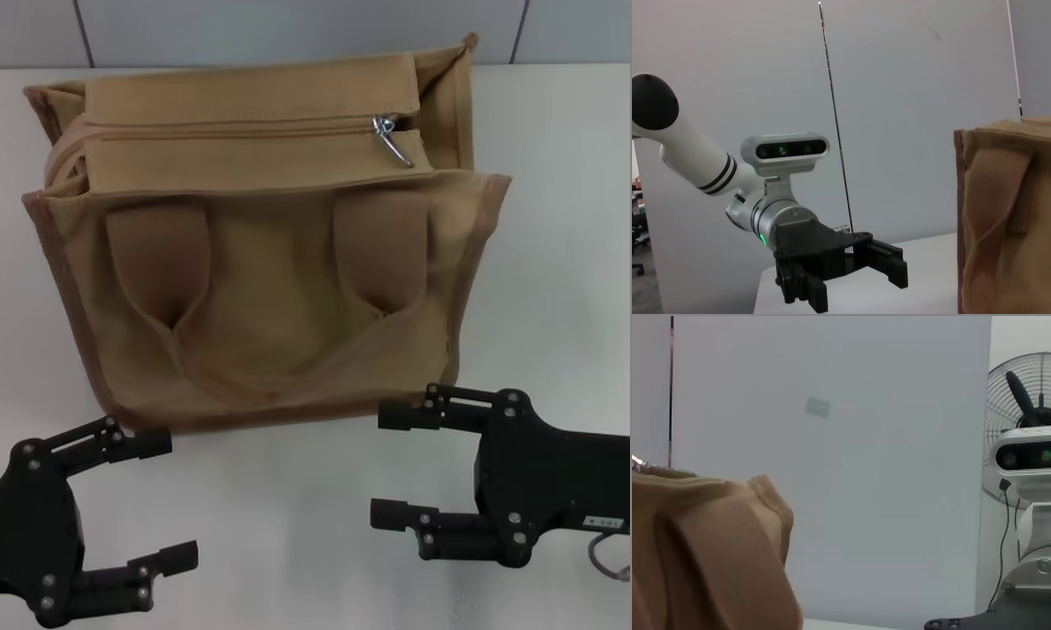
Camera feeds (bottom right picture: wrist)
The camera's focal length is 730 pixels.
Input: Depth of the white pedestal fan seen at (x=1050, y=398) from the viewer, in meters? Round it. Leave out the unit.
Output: 2.59
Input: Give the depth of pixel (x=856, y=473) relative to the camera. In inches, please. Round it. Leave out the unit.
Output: 38
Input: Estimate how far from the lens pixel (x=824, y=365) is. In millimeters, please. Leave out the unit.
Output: 950
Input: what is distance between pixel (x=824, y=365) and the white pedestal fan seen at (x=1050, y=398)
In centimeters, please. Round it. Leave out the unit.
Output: 180
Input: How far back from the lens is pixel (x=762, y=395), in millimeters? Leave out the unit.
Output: 968
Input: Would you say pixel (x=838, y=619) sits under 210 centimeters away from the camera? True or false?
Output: True.
